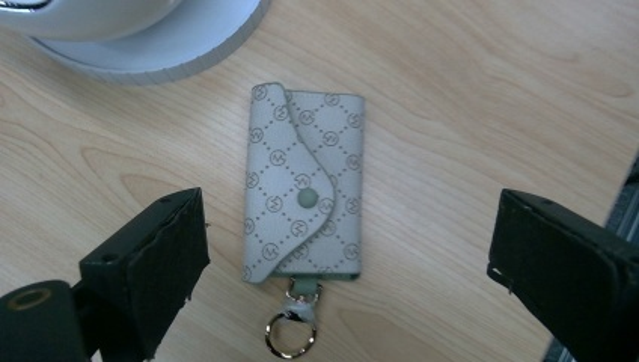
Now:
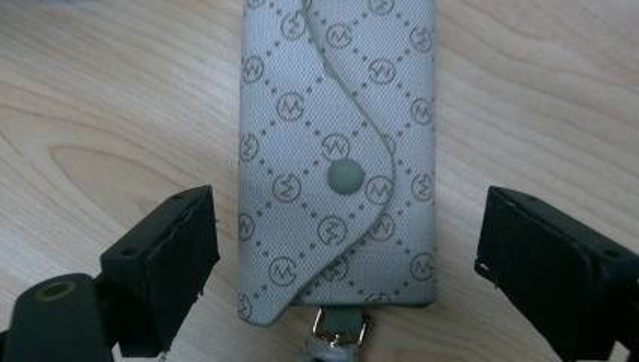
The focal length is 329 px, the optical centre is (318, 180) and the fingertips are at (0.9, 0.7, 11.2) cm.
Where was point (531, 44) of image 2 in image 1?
[423, 122]
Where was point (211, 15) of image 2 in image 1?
[230, 97]
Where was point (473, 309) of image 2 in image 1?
[388, 284]
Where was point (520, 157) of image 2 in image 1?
[417, 190]
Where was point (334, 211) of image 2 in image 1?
[300, 217]
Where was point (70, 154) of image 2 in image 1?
[134, 180]
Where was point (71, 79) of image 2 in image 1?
[137, 132]
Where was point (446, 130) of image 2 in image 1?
[372, 172]
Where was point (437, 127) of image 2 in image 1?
[366, 170]
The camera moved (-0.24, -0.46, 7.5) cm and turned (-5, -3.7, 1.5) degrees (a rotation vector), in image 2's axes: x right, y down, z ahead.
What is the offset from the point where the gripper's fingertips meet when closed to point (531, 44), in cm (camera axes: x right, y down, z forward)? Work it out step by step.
In image 1: (423, 122)
Lens distortion: small
Corrected for the turn = (423, 122) rotated by (5, 3.7, -1.5) degrees = (447, 87)
Disparity in x = 447 - 531 = -84 px
Pixels from centre = 447 - 318 = 129 px
Depth = (focal length × move right - pixels from centre × move ahead) / disparity = (329 × (-0.24) - 129 × 7.5) / (-84) = (-78.96 - 967.5) / (-84) = -1046.46 / (-84) = 12.5 cm
Right of the camera = (x - centre x) × depth / focal length = (531 - 318) × 12.5 / 329 = 8.1 cm
Down from the camera = (y - centre y) × depth / focal length = (44 - 180) × 12.5 / 329 = -5.2 cm
From the fingertips = (right, down, depth) - fingertips = (8.1, -5.2, 12.5) - (0.9, 0.7, 11.2) = (7.2, -5.9, 1.3) cm
Between the fingers? no
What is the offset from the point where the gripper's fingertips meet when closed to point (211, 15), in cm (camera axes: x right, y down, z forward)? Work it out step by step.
In image 1: (230, 97)
Lens distortion: small
Corrected for the turn = (230, 97) rotated by (5, 3.7, -1.5) degrees = (248, 69)
Disparity in y = 69 - 15 = 54 px
Pixels from centre = 69 - 180 = -111 px
Depth = (focal length × move down - pixels from centre × move ahead) / disparity = (329 × (-0.46) - (-111) × 7.5) / 54 = (-151.34 - (-832.5)) / 54 = 681.16 / 54 = 12.6 cm
Right of the camera = (x - centre x) × depth / focal length = (211 - 318) × 12.6 / 329 = -4.1 cm
Down from the camera = (y - centre y) × depth / focal length = (15 - 180) × 12.6 / 329 = -6.3 cm
From the fingertips = (right, down, depth) - fingertips = (-4.1, -6.3, 12.6) - (0.9, 0.7, 11.2) = (-5.0, -7.0, 1.4) cm
Between the fingers? no
